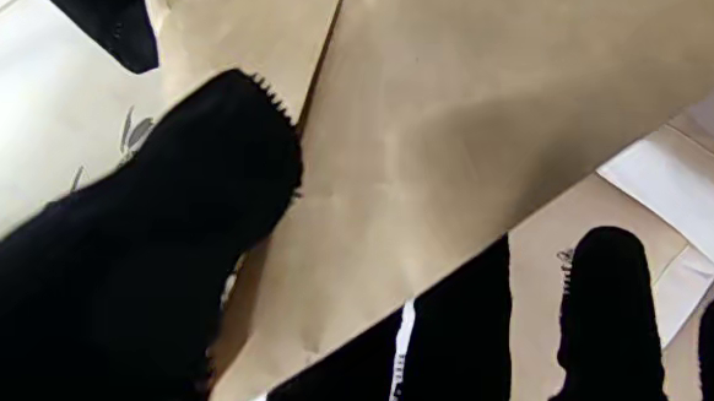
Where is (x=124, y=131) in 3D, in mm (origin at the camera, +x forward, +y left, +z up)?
(904, 294, 91)

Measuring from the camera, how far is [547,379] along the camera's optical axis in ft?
1.575

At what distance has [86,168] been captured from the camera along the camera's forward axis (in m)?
0.886

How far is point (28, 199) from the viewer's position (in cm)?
88.3

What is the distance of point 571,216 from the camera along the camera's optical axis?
564mm

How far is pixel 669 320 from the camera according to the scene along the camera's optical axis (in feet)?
1.552

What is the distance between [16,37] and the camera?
1.113 meters

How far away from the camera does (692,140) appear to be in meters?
0.551

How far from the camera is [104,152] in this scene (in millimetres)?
890

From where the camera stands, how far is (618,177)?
1.869 ft

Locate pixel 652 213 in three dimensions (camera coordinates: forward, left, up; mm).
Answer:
(535, -247, -11)
